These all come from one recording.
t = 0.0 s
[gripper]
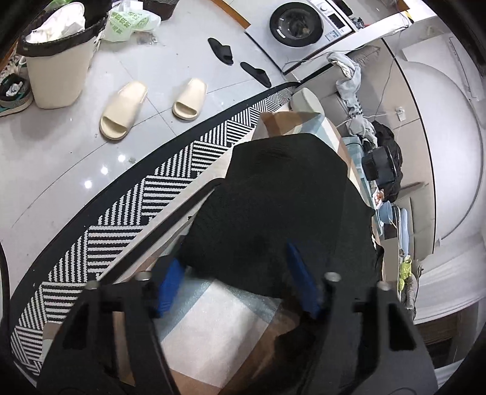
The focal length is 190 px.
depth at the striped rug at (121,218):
49.1 cm
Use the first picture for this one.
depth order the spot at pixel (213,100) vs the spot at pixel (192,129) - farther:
the spot at pixel (213,100)
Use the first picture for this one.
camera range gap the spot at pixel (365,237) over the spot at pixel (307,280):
21.0 cm
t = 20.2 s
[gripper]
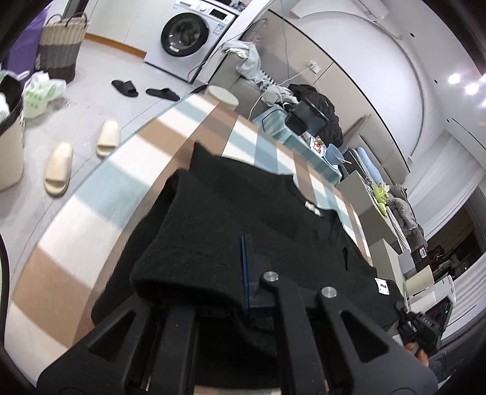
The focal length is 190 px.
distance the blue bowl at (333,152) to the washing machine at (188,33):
181.3 cm
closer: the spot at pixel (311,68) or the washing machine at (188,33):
the washing machine at (188,33)
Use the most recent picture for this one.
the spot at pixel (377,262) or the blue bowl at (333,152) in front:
the spot at pixel (377,262)
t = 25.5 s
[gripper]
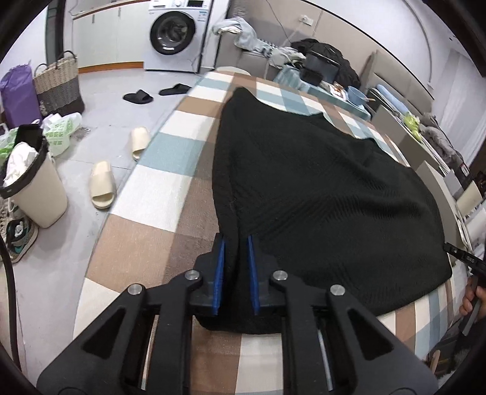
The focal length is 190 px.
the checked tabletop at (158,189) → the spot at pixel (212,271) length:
13.1 cm
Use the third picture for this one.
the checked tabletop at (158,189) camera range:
18.3 cm
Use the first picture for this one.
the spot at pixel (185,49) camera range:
91.1 cm
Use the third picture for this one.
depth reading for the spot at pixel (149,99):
126.9 cm
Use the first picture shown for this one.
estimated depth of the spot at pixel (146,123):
64.2 cm
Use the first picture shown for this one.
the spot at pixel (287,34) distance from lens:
125.6 cm
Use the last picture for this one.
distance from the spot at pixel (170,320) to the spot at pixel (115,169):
100.1 cm
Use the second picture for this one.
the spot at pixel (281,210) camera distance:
30.9 cm
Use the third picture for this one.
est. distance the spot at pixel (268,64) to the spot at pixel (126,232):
179.2 cm
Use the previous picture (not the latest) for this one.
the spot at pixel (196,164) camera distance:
25.7 cm
